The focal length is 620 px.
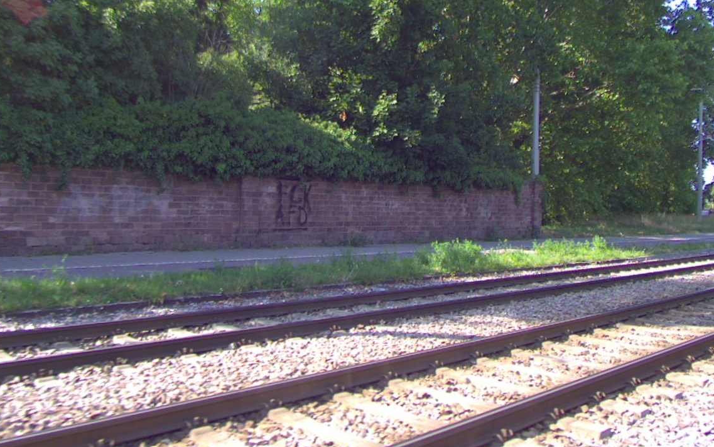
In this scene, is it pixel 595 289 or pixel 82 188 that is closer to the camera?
pixel 595 289

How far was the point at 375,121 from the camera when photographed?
19.7m

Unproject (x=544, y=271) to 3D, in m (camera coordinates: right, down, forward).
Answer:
(4.45, 1.09, 15.38)

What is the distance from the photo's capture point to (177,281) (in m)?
9.76

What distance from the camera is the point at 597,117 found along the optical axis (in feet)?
126

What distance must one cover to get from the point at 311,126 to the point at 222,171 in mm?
3610

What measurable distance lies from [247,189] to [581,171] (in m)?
23.9

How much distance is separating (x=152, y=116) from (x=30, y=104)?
2.71 metres

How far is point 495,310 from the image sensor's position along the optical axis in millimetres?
8742

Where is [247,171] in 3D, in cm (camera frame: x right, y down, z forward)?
(-295, -132, 1645)

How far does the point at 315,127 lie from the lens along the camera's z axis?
18.1 meters

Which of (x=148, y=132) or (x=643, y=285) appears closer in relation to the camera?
(x=643, y=285)

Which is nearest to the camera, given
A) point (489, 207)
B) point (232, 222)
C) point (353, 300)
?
point (353, 300)

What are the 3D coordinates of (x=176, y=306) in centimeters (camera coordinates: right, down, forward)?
(-263, 116, 891)

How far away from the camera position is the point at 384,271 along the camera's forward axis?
12323 mm

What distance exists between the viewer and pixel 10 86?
12.6 meters

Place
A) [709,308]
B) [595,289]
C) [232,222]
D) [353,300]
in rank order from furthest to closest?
[232,222] > [595,289] > [709,308] > [353,300]

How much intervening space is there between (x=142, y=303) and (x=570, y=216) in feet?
116

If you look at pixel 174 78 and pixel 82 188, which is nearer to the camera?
pixel 82 188

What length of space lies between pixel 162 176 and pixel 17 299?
717cm

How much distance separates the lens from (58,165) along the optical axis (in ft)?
42.9

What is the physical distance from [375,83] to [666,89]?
49.7 ft

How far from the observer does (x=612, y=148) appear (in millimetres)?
35696
